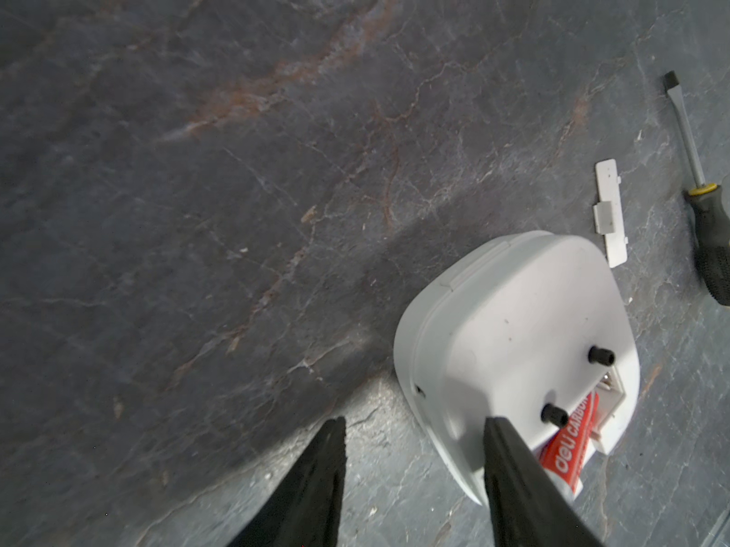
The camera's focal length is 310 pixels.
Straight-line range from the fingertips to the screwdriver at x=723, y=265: 24.2 cm.
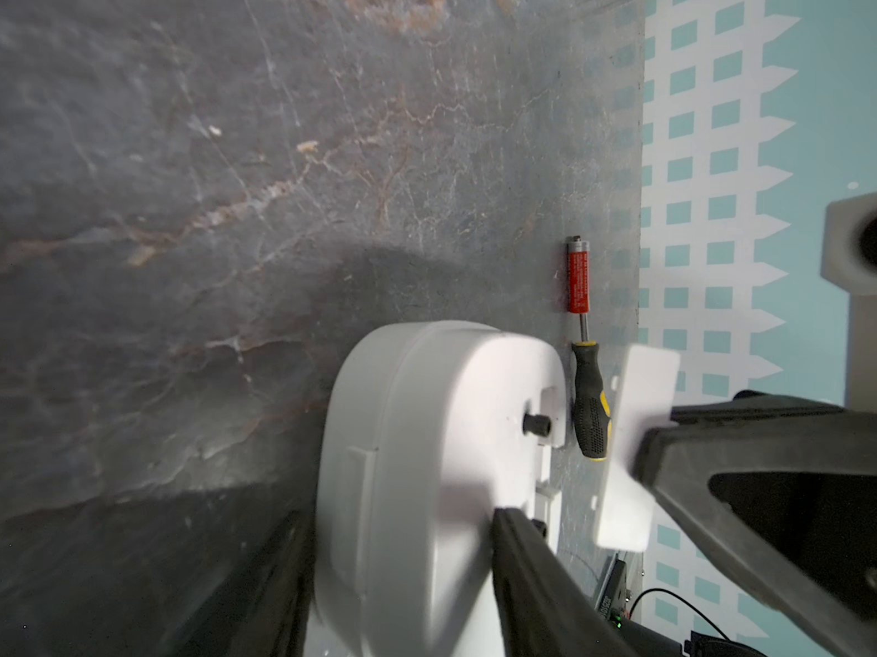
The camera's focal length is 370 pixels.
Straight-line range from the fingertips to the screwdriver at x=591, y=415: 23.2 cm.
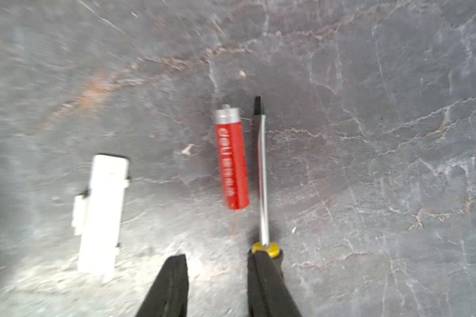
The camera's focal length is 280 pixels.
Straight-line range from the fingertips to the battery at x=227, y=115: 6.8 cm.
